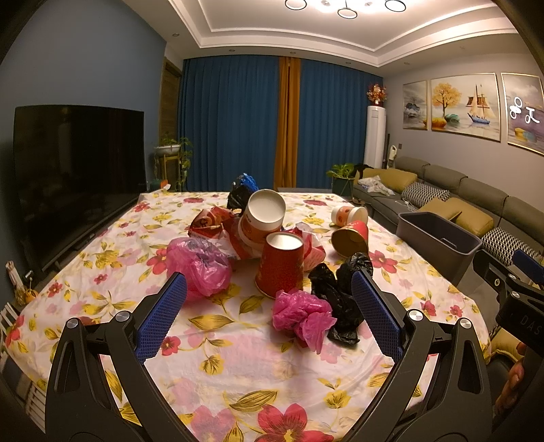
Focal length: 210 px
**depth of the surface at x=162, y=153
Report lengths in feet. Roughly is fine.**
6 feet

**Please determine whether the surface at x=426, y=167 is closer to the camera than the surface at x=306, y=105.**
yes

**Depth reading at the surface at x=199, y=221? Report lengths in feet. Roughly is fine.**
1 foot

